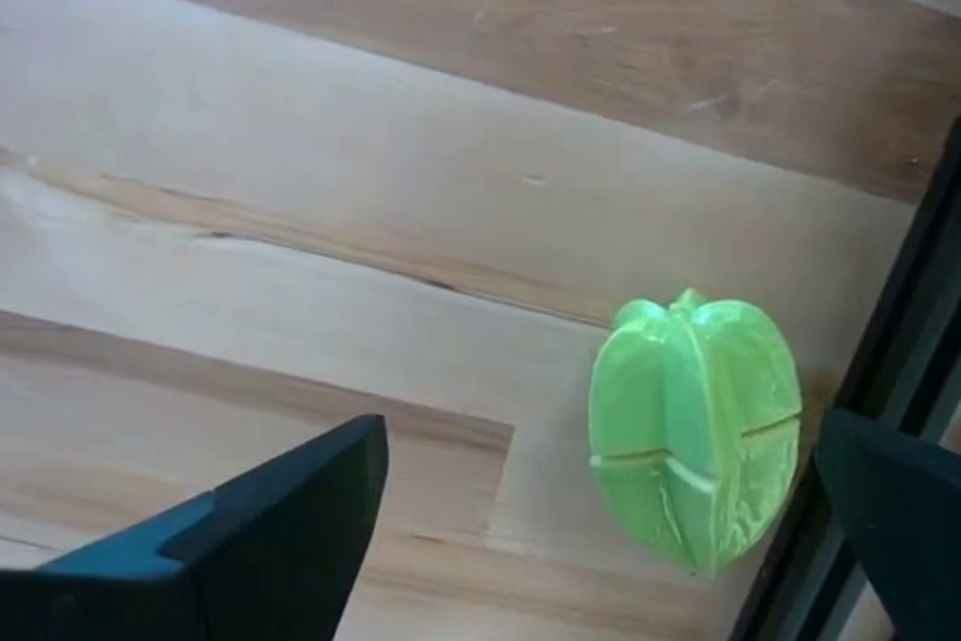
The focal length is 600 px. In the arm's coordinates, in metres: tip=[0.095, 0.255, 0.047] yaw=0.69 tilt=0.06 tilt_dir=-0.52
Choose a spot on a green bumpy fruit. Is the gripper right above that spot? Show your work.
Green bumpy fruit: pixel (697, 395)
Where the gripper would land: (584, 316)
Error right in the picture ≈ 0.022 m
Error up in the picture ≈ -0.004 m
Picture right, in the arm's axes = (cos(yaw), sin(yaw)) = (cos(0.69), sin(0.69)) = (0.771, 0.637)
Picture up, in the arm's axes = (-sin(yaw), cos(yaw)) = (-0.637, 0.771)
Move = error right × picture right + error up × picture up = 0.022 × (0.771, 0.637) + (-0.004) × (-0.637, 0.771) = (0.020, 0.011) m
New position = tip + move = (0.095, 0.255) + (0.020, 0.011) = (0.115, 0.266) m
Length of the move = √(0.020² + 0.011²) = 0.023 m
Lined up (within 0.02 m)? 0.023 ≥ 0.02, so no
